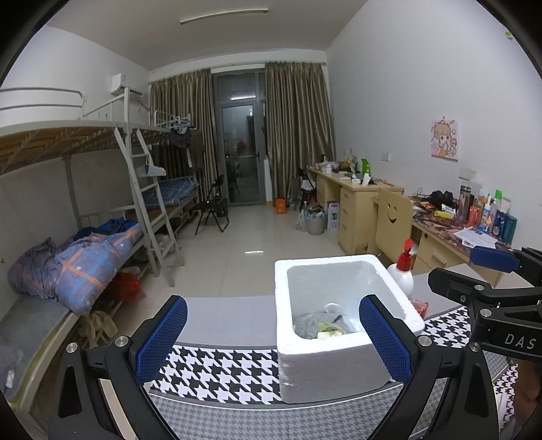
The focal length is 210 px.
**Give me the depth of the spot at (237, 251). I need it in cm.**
230 centimetres

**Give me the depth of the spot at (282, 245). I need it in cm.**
238 centimetres

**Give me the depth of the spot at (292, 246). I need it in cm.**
237 centimetres

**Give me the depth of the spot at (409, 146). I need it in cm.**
150 centimetres

